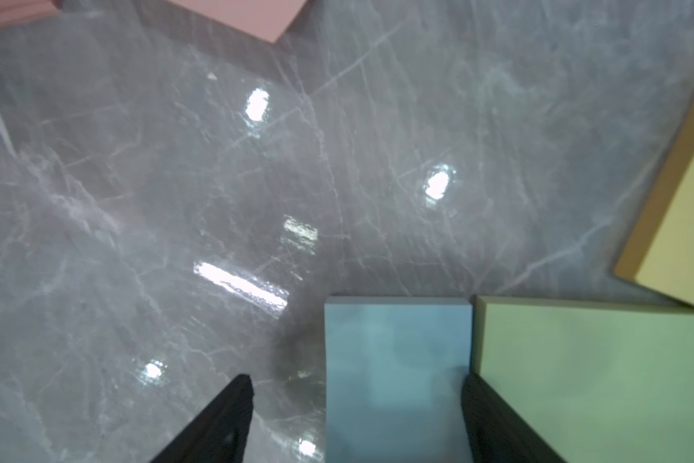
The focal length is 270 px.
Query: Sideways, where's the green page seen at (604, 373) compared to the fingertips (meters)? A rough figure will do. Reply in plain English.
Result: The sideways correction needed to align the end effector with the green page seen at (604, 373) is 0.08m right.
